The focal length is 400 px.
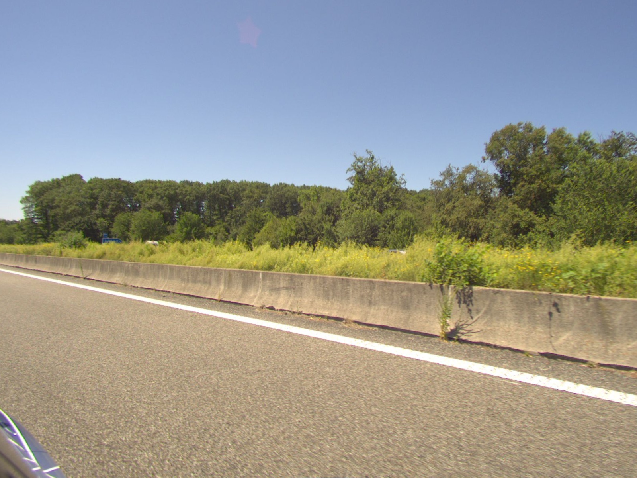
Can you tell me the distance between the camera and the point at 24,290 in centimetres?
1335

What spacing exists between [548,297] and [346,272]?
3589 mm

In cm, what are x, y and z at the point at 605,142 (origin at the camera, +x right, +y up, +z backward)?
(3568, 1170, -4789)

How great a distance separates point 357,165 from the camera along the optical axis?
198 feet

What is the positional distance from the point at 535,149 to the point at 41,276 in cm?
4895

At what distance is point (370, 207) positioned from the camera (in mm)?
54817

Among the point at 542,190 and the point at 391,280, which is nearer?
the point at 391,280

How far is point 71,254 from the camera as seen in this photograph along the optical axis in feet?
63.1

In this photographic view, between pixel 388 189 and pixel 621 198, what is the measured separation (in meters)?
27.2

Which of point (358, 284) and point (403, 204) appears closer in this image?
point (358, 284)

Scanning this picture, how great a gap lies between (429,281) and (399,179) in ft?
190

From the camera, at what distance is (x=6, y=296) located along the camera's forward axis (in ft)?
39.4

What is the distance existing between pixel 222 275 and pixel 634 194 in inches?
1385

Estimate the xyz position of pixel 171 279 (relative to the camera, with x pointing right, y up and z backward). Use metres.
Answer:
(-4.28, -1.15, -11.77)

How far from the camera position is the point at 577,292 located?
5.10 meters

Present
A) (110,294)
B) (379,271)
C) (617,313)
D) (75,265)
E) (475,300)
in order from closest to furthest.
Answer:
(617,313), (475,300), (379,271), (110,294), (75,265)

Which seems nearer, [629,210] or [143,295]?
[143,295]

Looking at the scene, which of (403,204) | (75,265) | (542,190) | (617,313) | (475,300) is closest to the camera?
(617,313)

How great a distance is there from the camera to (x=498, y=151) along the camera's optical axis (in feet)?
152

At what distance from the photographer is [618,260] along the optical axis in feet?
17.5

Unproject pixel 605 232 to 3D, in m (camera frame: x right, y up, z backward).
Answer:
(22.74, 0.49, -30.53)

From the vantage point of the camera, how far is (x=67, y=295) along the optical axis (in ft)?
38.9

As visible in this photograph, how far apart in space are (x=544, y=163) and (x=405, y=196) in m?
19.2
